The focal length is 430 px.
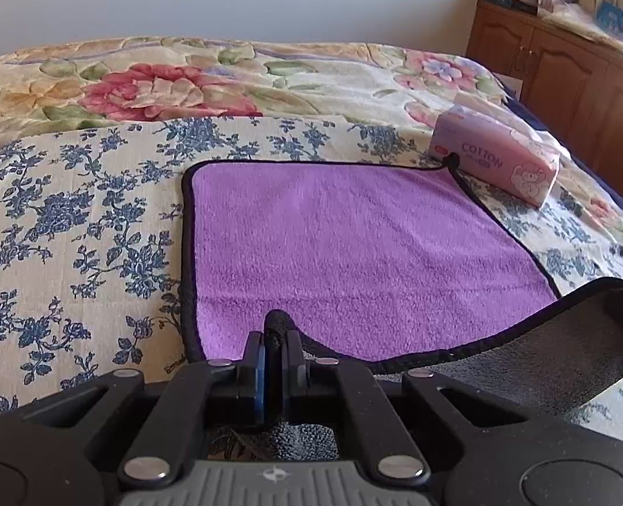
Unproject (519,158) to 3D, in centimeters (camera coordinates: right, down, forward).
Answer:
(24.2, -10.7, 44.7)

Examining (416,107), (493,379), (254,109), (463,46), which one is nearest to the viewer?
(493,379)

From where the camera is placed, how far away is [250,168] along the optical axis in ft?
1.317

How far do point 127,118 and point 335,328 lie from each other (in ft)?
1.405

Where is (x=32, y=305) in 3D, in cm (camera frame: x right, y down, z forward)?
(-17.4, 3.4, 22.6)

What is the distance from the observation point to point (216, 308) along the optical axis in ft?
0.829

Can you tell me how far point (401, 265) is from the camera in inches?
12.43

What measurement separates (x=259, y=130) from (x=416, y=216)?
0.216 meters

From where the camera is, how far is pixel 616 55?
1035mm

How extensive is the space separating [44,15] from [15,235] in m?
1.485

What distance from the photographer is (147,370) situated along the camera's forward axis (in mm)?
212

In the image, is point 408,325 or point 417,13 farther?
point 417,13

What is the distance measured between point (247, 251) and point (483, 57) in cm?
183.6

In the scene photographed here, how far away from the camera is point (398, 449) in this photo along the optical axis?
0.066m

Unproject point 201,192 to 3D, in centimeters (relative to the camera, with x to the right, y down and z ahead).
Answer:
(-9.3, -5.1, 35.4)

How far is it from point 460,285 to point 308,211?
0.138 m

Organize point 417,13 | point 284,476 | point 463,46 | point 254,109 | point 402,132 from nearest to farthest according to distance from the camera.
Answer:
1. point 284,476
2. point 402,132
3. point 254,109
4. point 417,13
5. point 463,46

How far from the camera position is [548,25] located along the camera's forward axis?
1288mm

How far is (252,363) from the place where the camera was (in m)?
0.104

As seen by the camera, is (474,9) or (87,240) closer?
(87,240)

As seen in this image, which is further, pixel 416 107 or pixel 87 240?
pixel 416 107

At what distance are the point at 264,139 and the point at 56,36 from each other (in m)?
1.389

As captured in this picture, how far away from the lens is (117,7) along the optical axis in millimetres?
1285
